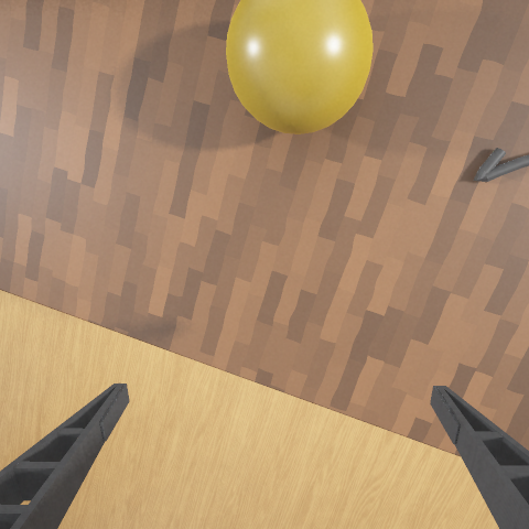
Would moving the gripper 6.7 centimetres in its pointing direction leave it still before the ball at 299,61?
no
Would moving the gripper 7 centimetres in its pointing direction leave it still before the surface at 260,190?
yes
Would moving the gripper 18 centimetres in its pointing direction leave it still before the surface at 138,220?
no
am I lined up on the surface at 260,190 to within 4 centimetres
no
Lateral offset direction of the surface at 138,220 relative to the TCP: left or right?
left
